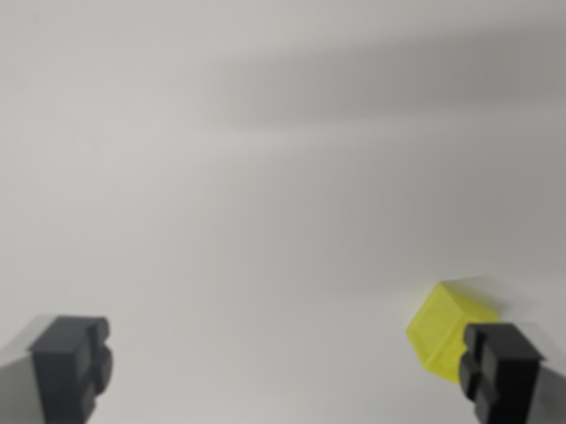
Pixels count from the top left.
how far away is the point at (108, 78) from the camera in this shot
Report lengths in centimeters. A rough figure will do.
33
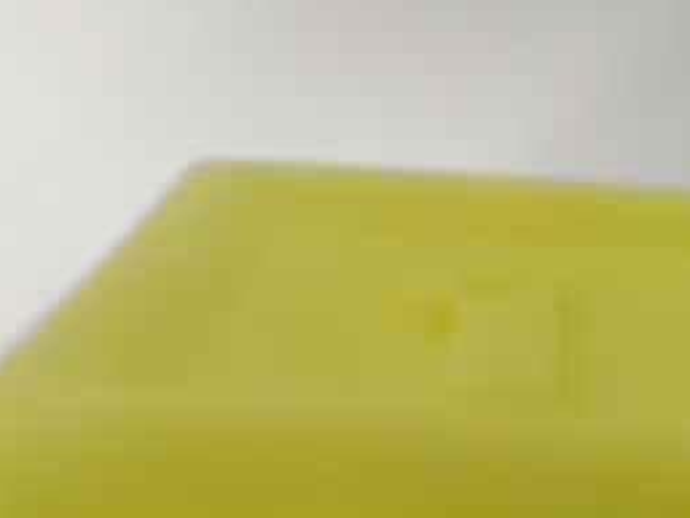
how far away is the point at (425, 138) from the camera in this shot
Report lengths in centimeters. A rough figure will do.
25
